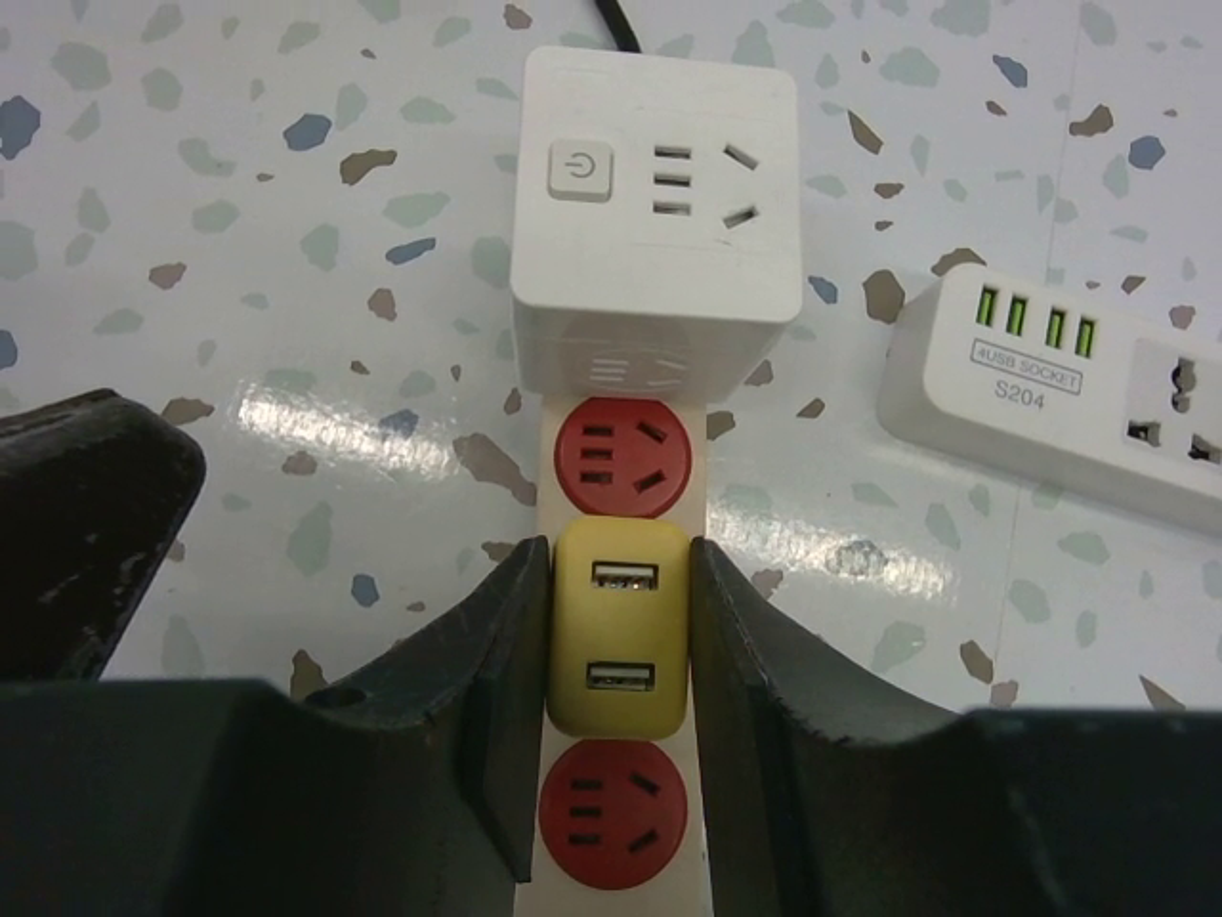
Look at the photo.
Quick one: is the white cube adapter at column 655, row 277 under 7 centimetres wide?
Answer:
Yes.
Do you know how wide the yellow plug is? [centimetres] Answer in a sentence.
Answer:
To fit around the yellow plug, the fingers should spread 2 centimetres.
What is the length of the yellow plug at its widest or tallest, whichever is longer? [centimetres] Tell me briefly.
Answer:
Lengthwise, the yellow plug comes in at around 4 centimetres.
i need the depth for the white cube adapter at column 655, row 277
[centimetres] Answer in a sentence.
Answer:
The depth of the white cube adapter at column 655, row 277 is 15 centimetres.
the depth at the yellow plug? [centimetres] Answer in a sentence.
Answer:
The picture puts the yellow plug at a depth of 13 centimetres.
